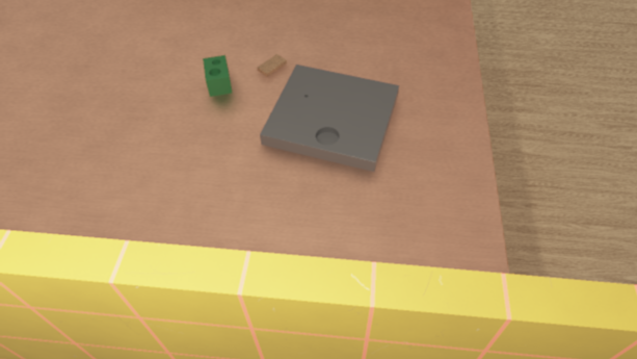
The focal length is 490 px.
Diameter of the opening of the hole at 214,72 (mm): 22
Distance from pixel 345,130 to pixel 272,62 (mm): 242
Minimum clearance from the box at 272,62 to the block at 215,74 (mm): 55
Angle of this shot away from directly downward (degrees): 35
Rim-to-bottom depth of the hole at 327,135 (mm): 13
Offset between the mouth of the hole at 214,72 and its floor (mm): 12
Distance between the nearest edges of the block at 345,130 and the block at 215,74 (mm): 101
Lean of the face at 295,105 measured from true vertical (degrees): 90
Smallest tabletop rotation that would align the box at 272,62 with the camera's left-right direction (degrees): 47
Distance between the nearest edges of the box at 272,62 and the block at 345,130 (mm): 38
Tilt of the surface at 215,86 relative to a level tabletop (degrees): 90
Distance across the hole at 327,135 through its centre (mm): 41
